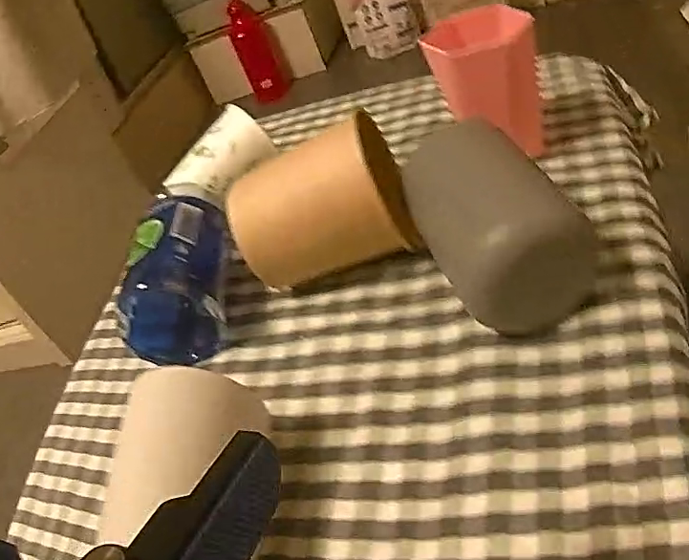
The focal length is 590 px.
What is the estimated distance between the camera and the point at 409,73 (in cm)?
174.6

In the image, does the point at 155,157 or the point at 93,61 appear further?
the point at 155,157

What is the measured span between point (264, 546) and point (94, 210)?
4.786 ft

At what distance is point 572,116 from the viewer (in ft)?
1.265

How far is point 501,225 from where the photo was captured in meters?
0.242

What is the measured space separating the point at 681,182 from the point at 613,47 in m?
0.650

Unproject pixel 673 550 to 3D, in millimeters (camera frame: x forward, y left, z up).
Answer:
(172, -113, -100)

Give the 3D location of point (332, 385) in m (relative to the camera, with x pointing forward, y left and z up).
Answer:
(0.300, 0.007, -0.054)

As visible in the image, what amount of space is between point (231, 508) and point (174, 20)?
7.392 feet

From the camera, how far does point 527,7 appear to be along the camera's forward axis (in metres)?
1.802

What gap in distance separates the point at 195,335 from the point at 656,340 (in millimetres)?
252

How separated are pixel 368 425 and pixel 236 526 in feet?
0.596

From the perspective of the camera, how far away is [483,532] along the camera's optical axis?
212mm

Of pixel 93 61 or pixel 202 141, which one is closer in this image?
pixel 202 141

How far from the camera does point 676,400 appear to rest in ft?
0.699

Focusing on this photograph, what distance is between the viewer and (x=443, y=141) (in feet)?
0.968

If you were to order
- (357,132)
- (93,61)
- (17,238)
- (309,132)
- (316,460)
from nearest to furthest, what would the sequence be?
1. (316,460)
2. (357,132)
3. (309,132)
4. (17,238)
5. (93,61)

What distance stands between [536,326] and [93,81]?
1683 millimetres

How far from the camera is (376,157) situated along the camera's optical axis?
34.3cm

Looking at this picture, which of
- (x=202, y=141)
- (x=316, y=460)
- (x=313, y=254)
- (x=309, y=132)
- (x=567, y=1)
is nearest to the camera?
(x=316, y=460)

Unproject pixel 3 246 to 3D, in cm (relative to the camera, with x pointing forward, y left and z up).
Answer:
(120.7, 80.7, 7.4)

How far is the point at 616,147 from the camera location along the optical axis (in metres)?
0.344

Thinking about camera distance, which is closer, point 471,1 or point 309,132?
point 309,132
